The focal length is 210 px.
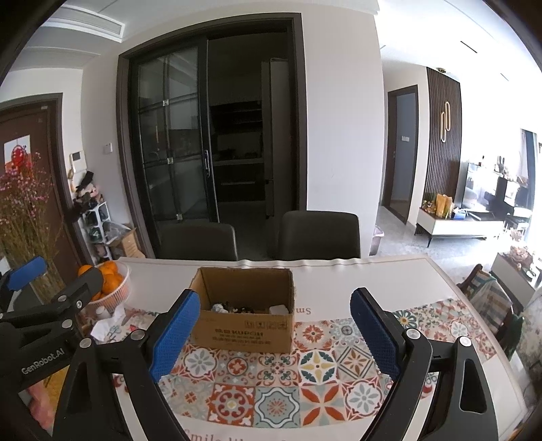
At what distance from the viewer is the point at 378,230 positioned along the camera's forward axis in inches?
77.36

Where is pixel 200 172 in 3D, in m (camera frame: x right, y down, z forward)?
(-0.598, -0.497, 1.567)

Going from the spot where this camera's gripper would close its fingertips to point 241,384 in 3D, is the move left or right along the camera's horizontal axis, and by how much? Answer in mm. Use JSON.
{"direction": "left", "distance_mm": 71}

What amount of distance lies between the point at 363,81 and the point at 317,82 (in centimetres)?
35.6

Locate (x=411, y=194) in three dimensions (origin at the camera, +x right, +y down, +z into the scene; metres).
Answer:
(1.977, -0.556, 2.497)

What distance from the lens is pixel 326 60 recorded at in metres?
1.055

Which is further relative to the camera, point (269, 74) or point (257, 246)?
point (257, 246)

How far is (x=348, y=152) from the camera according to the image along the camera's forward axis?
1.370 m

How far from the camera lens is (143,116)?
1.321 meters

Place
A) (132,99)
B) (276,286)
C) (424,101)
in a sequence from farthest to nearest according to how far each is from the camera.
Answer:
(424,101), (132,99), (276,286)

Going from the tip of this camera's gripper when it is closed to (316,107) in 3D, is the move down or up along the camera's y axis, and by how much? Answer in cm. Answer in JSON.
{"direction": "up", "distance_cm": 90.0}

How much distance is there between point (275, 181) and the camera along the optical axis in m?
1.714

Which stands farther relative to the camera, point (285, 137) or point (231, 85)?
point (231, 85)

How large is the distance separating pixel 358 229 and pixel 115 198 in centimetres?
201.1

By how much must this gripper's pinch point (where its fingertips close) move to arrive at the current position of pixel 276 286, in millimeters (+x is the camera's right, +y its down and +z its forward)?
(4, 96, 387)

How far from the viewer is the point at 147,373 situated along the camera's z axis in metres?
0.051

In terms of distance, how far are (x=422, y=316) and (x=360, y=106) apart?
1384 millimetres

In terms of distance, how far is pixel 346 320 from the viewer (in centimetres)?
51.4

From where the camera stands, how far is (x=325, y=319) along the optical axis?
52.8cm

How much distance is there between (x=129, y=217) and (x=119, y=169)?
0.468 m

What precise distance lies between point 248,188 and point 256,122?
3.727 ft

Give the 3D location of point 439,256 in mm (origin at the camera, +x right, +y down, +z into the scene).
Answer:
(1995, 282, 1928)

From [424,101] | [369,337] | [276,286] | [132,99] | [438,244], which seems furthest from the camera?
[438,244]

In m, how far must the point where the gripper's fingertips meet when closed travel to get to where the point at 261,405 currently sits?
0.363

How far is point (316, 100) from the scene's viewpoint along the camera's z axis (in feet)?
3.954

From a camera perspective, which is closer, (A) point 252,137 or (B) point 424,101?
(B) point 424,101

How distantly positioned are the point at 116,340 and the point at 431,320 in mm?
874
